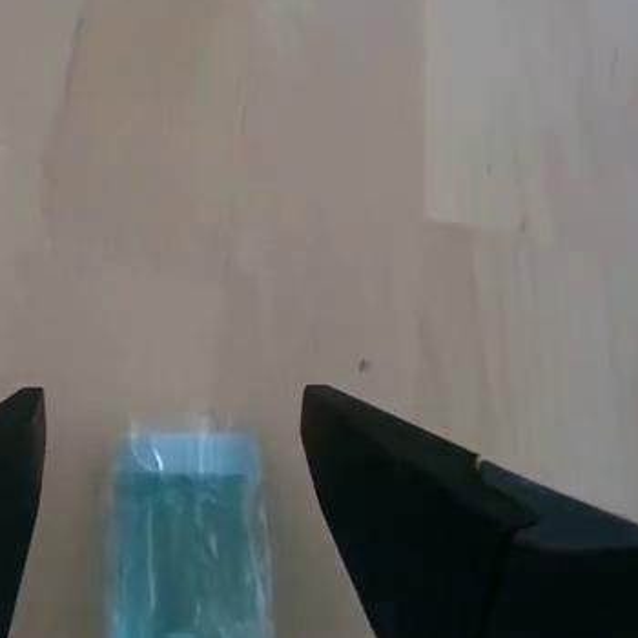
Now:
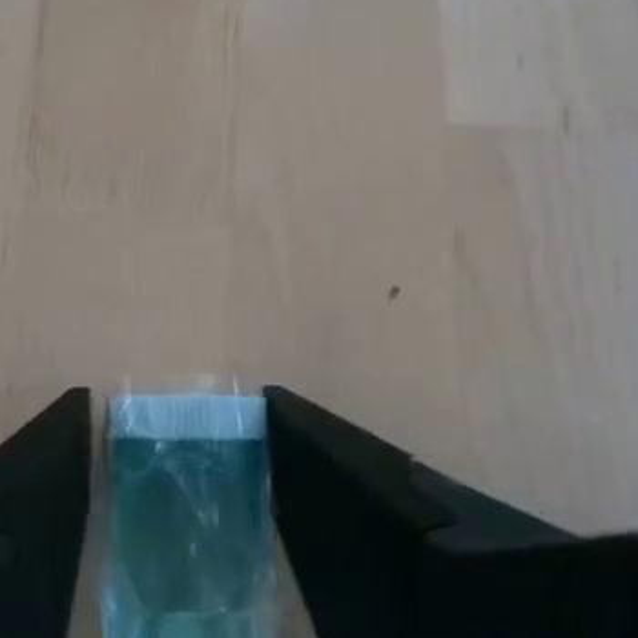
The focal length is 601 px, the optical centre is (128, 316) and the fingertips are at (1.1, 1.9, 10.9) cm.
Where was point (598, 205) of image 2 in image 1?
[545, 309]
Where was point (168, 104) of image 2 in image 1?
[178, 168]
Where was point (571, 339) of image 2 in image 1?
[512, 428]
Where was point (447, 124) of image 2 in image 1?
[423, 219]
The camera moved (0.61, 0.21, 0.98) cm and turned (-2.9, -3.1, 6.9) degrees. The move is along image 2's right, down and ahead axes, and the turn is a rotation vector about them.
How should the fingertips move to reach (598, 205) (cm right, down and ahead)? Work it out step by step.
Match in image 1: (545, 309)
Lens distortion: small
With the camera's turn undone = (545, 309) rotated by (2.9, 3.1, -6.9) degrees = (591, 223)
Parallax in y = 223 - 205 = 18 px
Pixels from centre = 223 - 316 = -93 px
Depth = (focal length * move down - pixels from centre * move ahead) / parallax = (601 * 0.21 - (-93) * 0.98) / 18 = (126.21 - (-91.14)) / 18 = 217.35 / 18 = 12.1 cm
Right of the camera: about 9.6 cm
Down from the camera: about -2.3 cm
Offset = (right, down, depth) - fingertips = (9.6, -2.3, 12.1) - (1.1, 1.9, 10.9) = (8.5, -4.2, 1.2) cm
Between the fingers? no
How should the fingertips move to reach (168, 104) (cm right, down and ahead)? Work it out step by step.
Match in image 1: (178, 168)
Lens distortion: small
With the camera's turn undone = (178, 168) rotated by (2.9, 3.1, -6.9) degrees = (191, 127)
Parallax in x = 191 - 168 = 23 px
Pixels from centre = 191 - 128 = 63 px
Depth = (focal length * move right - pixels from centre * move ahead) / parallax = (601 * 0.61 - 63 * 0.98) / 23 = (366.61 - 61.74) / 23 = 304.87 / 23 = 13.3 cm
Right of the camera = (x - centre x) * depth / focal length = (168 - 128) * 13.3 / 601 = 0.9 cm
Down from the camera = (y - centre y) * depth / focal length = (104 - 316) * 13.3 / 601 = -4.7 cm
Offset = (right, down, depth) - fingertips = (0.9, -4.7, 13.3) - (1.1, 1.9, 10.9) = (-0.2, -6.6, 2.4) cm
Between the fingers? no
